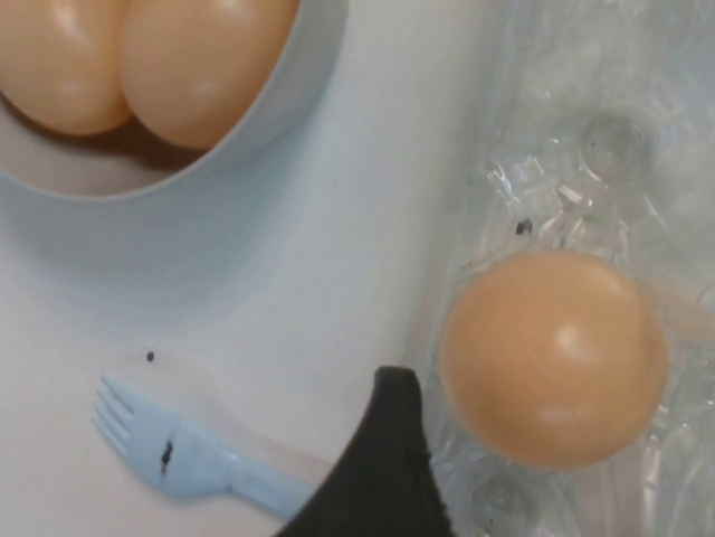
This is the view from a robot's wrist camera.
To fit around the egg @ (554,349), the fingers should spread 5 cm.
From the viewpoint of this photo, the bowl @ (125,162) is 20 cm away.
